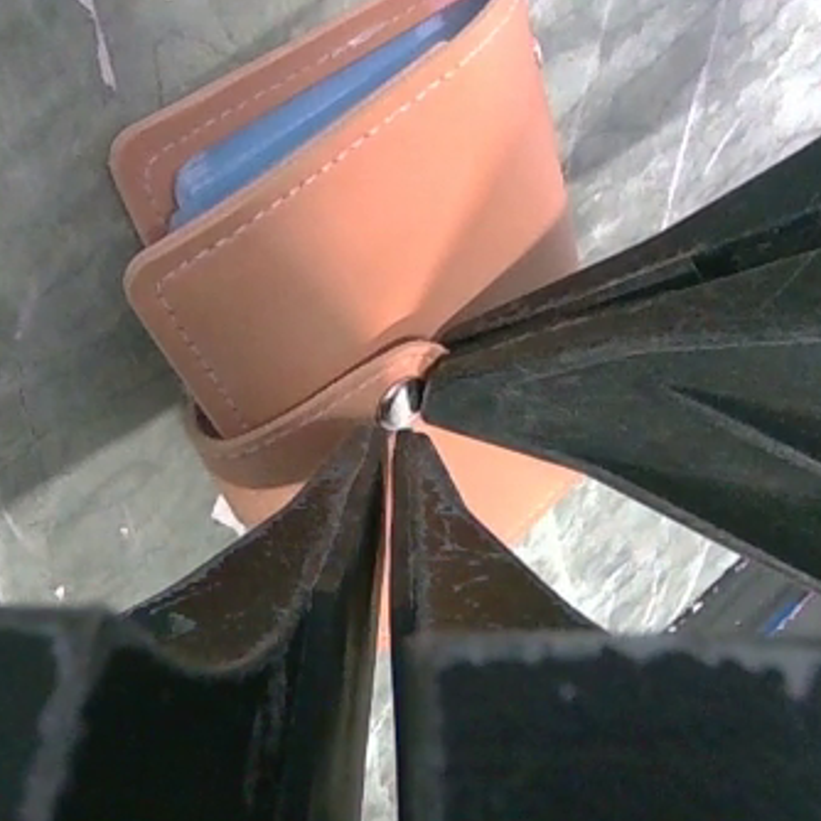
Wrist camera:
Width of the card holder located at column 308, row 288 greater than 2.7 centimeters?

Yes.

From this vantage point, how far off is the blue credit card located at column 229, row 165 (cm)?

13.5 centimeters.

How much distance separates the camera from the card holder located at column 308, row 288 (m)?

0.138 meters.

